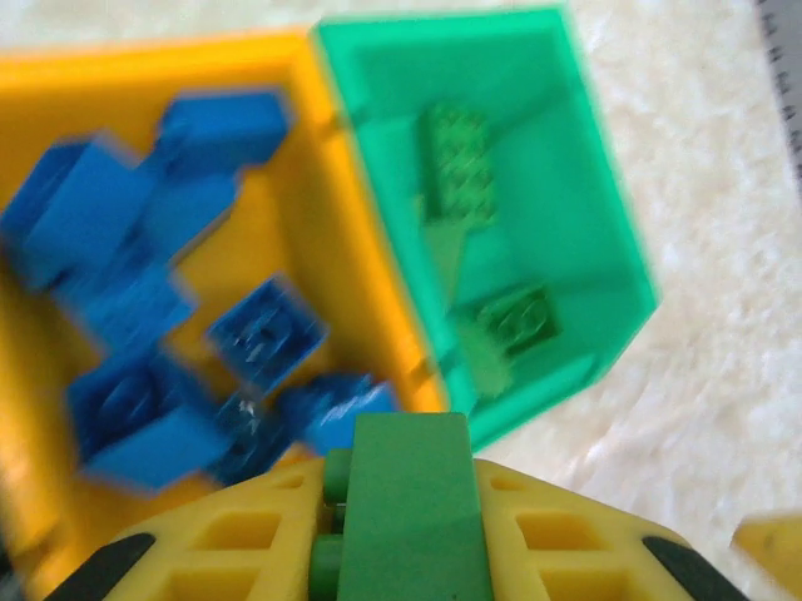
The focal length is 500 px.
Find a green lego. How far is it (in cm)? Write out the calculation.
Position in the image: (458, 174)
Edge pixels: (452, 105), (461, 219)
Size in pixels = √((461 − 452)² + (219 − 105)²) = 114 px
Real size ≈ 5.9 cm
Depth = focal length × real size ÷ size in pixels = 500 × 5.9 ÷ 114 = 25.9 cm
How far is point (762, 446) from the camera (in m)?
0.37
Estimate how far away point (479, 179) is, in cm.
25.6
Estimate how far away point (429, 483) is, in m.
0.07
